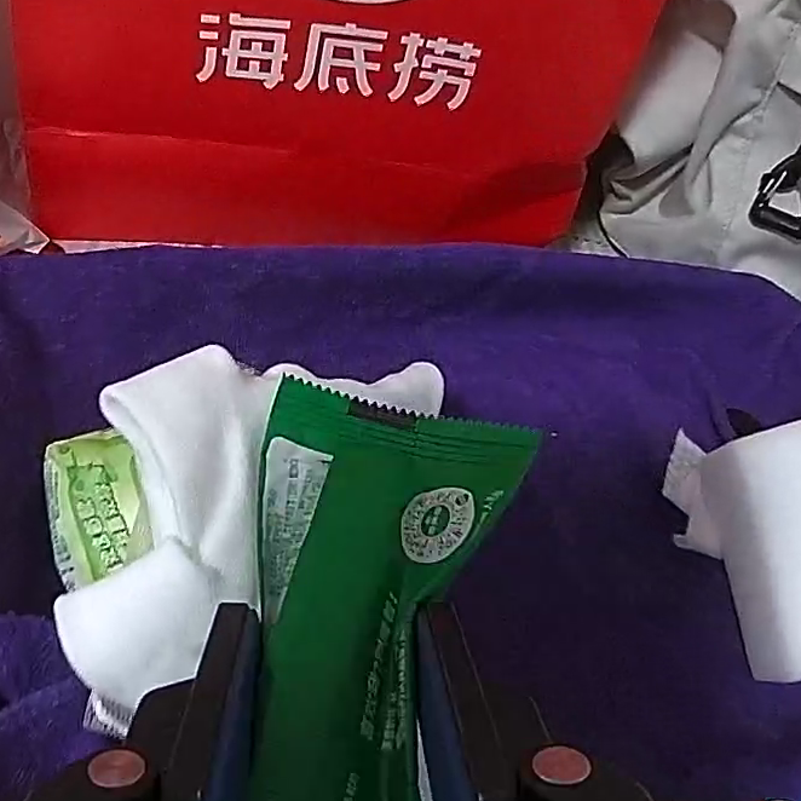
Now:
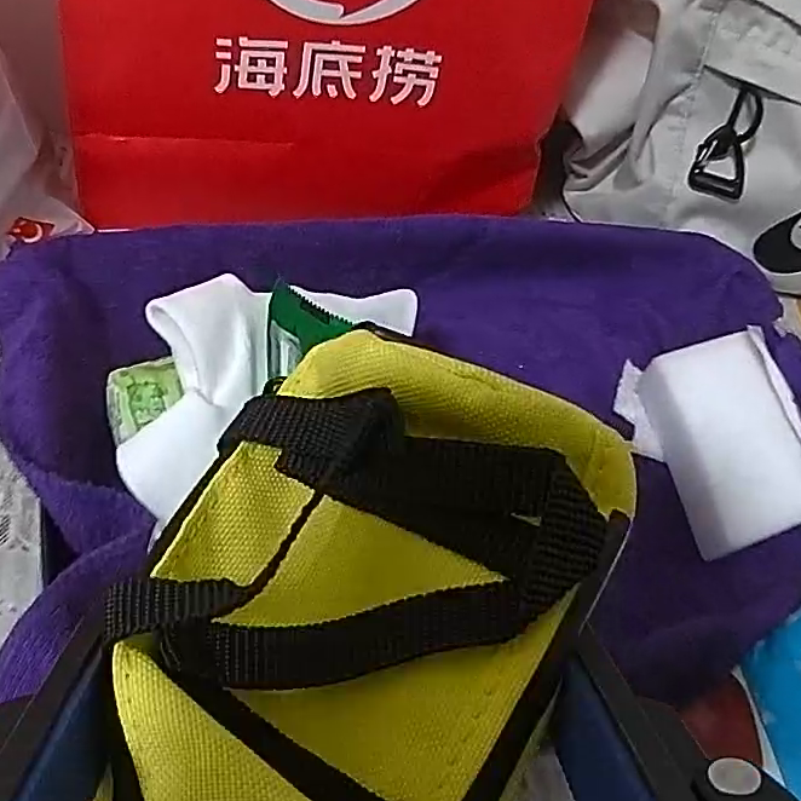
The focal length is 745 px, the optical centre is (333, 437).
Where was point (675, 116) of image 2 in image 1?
[739, 138]
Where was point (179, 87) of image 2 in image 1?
[153, 72]
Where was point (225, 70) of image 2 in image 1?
[210, 54]
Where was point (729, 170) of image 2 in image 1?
[795, 205]
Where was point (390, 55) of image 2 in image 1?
[417, 44]
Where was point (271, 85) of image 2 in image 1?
[267, 74]
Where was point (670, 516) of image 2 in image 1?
[722, 625]
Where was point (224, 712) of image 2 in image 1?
moved
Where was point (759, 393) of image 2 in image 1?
out of view
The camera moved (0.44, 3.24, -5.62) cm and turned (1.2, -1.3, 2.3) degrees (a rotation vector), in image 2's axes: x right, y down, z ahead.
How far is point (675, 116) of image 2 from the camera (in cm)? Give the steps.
In image 1: (739, 138)
Lens distortion: too large to triangulate
Depth: about 33.5 cm
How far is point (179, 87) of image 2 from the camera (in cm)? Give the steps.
In image 1: (153, 72)
Lens distortion: too large to triangulate
Depth: about 28.8 cm
